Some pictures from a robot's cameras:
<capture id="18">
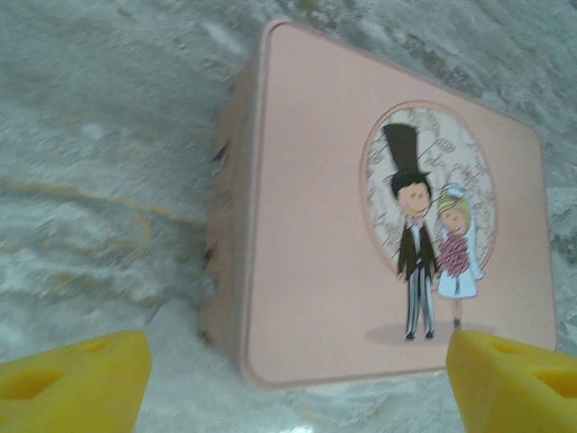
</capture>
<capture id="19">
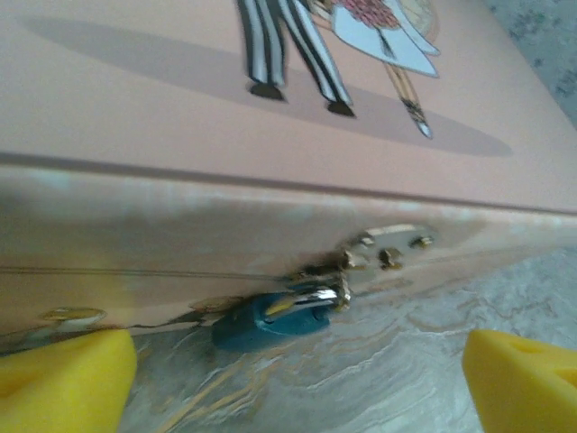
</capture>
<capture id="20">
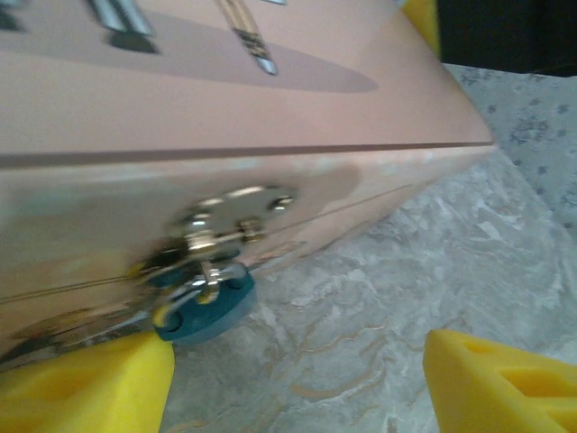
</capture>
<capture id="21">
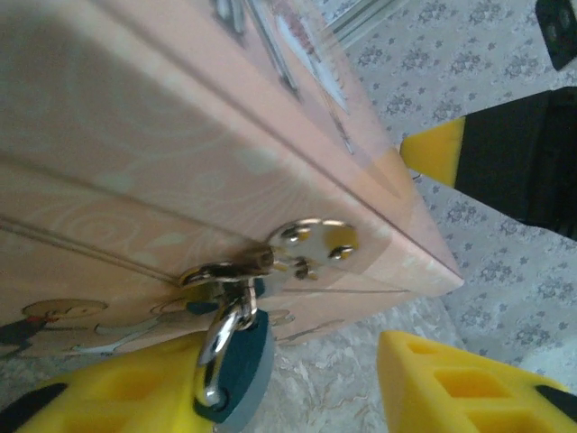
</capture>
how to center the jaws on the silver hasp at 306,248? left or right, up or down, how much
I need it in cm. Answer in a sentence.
Correction is 0.1cm right and 3.8cm up.
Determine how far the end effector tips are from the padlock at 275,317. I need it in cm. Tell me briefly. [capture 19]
Roughly 1.3cm.
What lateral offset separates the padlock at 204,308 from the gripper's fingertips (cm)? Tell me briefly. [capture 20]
Best guess: 2.3cm left.
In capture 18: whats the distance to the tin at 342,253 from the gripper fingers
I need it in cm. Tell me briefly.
My estimate: 8.7cm.
